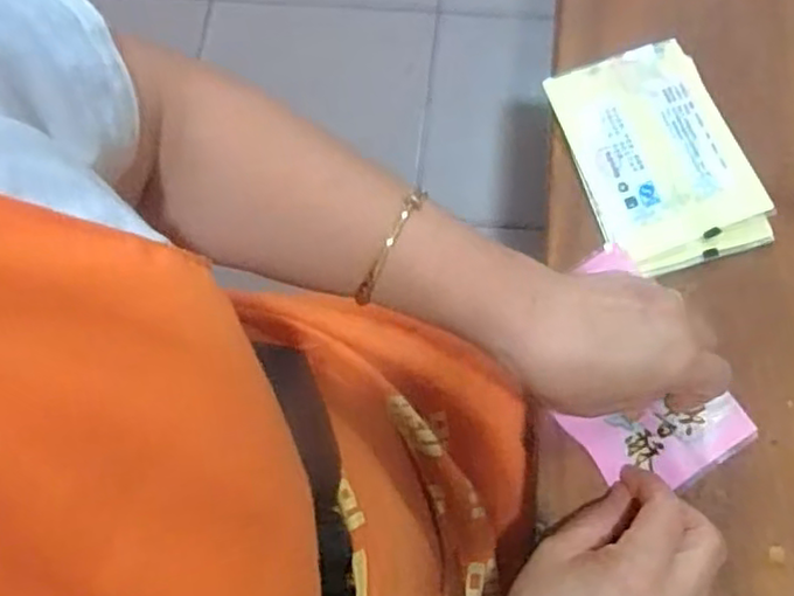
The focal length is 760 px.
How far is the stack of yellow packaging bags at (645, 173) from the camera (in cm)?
49.6
